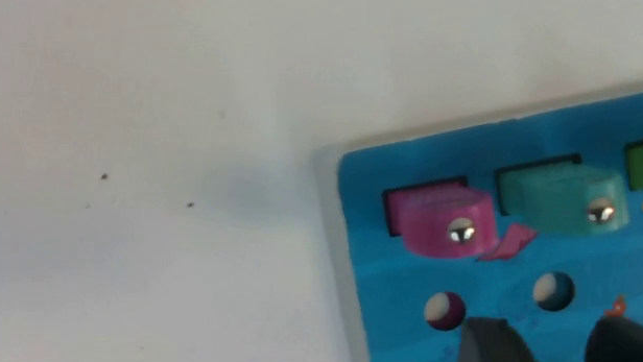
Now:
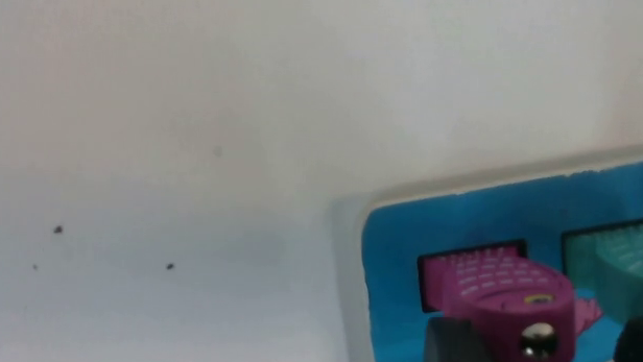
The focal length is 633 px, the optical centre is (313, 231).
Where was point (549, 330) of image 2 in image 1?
[468, 222]
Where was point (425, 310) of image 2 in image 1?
[391, 234]
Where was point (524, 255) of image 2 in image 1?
[466, 187]
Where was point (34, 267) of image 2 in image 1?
[89, 208]
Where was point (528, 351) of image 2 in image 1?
[453, 234]
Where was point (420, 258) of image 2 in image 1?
[384, 192]
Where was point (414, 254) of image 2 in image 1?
[380, 188]
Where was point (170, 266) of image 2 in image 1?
[192, 205]
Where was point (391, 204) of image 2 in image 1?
[360, 151]
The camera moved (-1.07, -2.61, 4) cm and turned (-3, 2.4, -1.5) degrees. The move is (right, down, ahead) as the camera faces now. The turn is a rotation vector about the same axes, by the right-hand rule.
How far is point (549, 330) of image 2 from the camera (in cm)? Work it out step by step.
Match in image 1: (468, 222)
Lens distortion: small
Corrected for the turn = (468, 222) rotated by (3, -2.4, 1.5) degrees = (441, 193)
Shift in y = 193 - 330 = -137 px
Pixels from centre = 193 - 231 = -38 px
Depth = (focal length · move down - pixels from centre · move ahead) / shift = (633 · (-2.61) - (-38) · 4) / (-137) = (-1652.13 - (-152)) / (-137) = -1500.13 / (-137) = 10.9 cm
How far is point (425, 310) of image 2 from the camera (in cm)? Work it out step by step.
Match in image 1: (391, 234)
Lens distortion: small
Corrected for the turn = (391, 234) rotated by (3, -2.4, 1.5) degrees = (365, 203)
Shift in y = 203 - 310 = -107 px
Pixels from centre = 203 - 231 = -28 px
Depth = (focal length · move down - pixels from centre · move ahead) / shift = (633 · (-2.61) - (-28) · 4) / (-107) = (-1652.13 - (-112)) / (-107) = -1540.13 / (-107) = 14.4 cm
